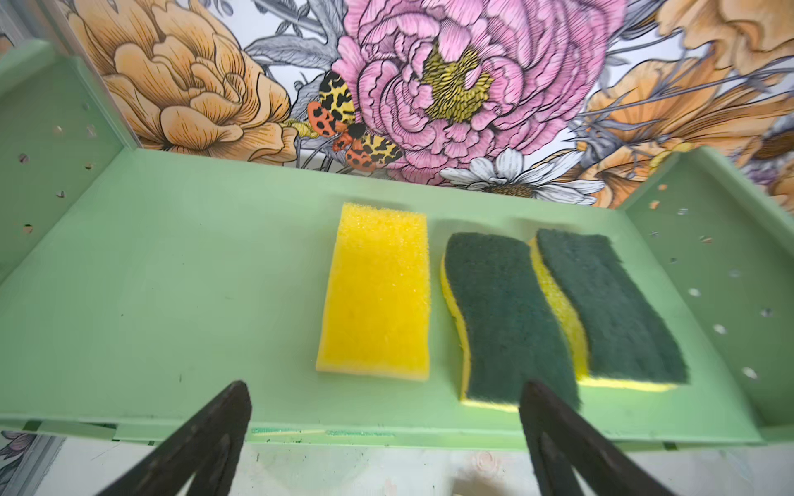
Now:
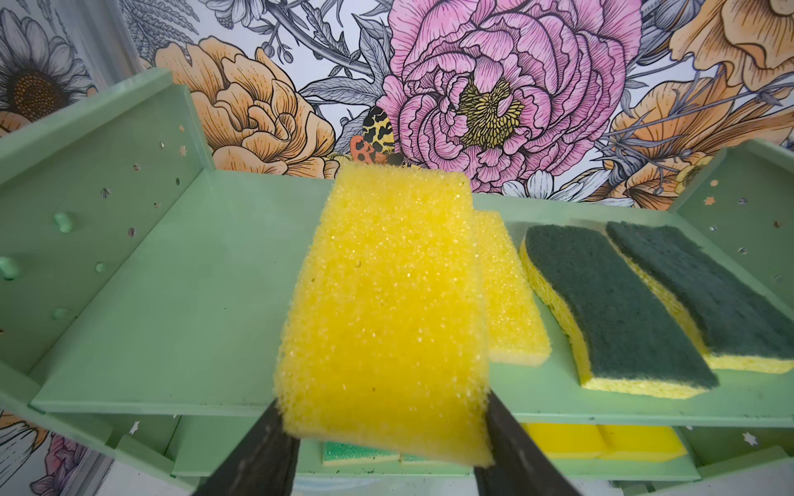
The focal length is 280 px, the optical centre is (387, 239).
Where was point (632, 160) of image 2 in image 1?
[606, 143]
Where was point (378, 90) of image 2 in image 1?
[332, 52]
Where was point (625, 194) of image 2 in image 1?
[597, 176]
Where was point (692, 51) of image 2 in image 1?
[682, 26]
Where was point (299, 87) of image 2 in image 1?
[244, 44]
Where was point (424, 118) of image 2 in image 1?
[385, 87]
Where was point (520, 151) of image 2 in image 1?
[489, 128]
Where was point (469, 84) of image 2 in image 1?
[433, 51]
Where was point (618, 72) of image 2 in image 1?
[598, 46]
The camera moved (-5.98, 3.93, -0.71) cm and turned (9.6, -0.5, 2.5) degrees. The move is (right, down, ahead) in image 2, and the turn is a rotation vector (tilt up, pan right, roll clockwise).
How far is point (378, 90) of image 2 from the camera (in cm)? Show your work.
In image 1: (332, 52)
Lens distortion: small, but non-square pixels can throw off triangulation
Estimated depth ≈ 38.4 cm
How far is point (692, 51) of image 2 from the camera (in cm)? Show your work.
In image 1: (682, 26)
Lens distortion: small, but non-square pixels can throw off triangulation
Estimated depth ≈ 35.6 cm
